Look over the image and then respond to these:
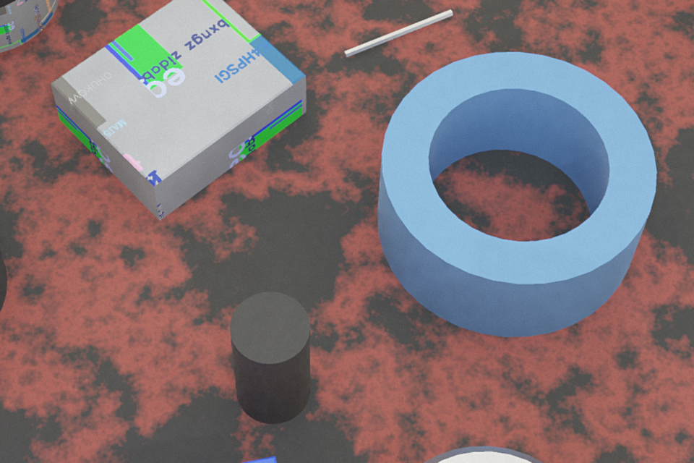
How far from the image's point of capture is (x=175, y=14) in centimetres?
69.5

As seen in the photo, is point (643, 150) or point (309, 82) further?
point (309, 82)

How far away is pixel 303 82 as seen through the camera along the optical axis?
0.684 m

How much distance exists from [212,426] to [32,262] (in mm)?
111

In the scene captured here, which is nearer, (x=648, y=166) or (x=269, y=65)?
(x=648, y=166)

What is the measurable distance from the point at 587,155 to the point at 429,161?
7.0 centimetres

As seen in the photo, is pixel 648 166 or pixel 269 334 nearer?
pixel 269 334

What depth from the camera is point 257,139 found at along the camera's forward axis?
2.261 feet

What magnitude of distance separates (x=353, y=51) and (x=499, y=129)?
0.279 feet

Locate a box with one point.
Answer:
[180, 100]

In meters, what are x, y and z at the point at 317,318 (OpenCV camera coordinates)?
(-0.013, 0.037, 0.652)

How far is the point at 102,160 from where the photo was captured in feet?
2.251

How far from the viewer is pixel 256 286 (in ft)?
2.165

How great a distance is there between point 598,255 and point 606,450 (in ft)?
0.265

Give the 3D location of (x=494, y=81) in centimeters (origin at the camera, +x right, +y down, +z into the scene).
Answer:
(6.4, -6.5, 65.8)

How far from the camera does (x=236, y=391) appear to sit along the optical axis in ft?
2.055

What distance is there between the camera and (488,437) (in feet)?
2.056

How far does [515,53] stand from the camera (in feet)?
2.184
